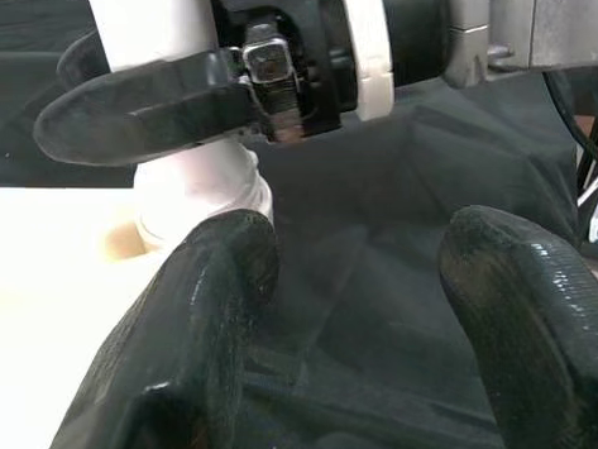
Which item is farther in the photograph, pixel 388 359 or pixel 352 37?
pixel 388 359

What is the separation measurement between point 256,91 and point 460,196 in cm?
17.9

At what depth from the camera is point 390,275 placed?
0.257m

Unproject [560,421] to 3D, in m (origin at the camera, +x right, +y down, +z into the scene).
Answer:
(0.031, 0.023, 0.061)

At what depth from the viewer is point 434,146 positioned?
324mm

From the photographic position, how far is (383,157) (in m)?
0.319

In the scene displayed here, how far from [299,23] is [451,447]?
0.166 meters

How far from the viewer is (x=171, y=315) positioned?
65 mm

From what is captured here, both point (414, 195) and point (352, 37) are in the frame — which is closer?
point (352, 37)

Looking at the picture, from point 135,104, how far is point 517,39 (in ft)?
0.386

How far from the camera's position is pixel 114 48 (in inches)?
6.10

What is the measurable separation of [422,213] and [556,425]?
0.227 meters

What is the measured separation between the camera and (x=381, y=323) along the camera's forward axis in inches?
9.44

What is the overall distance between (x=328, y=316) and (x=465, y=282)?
0.162m

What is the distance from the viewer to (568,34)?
0.154m

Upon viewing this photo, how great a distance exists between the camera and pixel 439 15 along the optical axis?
152 mm

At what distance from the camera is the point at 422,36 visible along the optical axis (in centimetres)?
15.4

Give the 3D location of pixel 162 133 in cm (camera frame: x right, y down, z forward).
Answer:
(-3.7, -2.5, 14.1)

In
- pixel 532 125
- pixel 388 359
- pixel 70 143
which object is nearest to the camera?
pixel 70 143

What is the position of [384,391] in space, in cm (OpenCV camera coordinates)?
(3.6, 7.0, 21.7)

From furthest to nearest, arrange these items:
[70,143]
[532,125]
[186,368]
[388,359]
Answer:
[532,125] → [388,359] → [70,143] → [186,368]

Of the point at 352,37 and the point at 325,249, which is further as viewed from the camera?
the point at 325,249

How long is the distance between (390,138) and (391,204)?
0.062 metres
